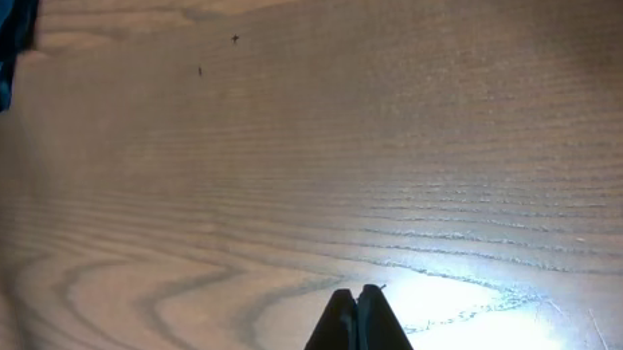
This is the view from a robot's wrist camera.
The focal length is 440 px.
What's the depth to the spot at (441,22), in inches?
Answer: approx. 9.2 inches
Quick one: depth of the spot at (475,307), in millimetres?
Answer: approx. 234 millimetres
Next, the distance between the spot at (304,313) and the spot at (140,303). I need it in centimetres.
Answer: approx. 15.6 centimetres
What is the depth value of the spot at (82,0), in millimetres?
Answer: approx. 386 millimetres
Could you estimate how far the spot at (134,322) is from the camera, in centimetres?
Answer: approx. 37.6 centimetres
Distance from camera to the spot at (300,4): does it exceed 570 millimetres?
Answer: no
